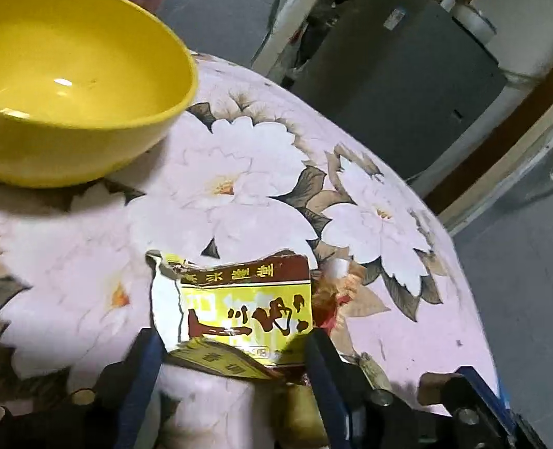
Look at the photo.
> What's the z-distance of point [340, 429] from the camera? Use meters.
0.070m
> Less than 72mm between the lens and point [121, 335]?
no
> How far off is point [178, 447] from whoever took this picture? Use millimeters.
87mm
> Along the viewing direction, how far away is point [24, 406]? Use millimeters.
65mm
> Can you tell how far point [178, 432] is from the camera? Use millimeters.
90mm
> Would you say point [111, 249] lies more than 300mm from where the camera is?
no
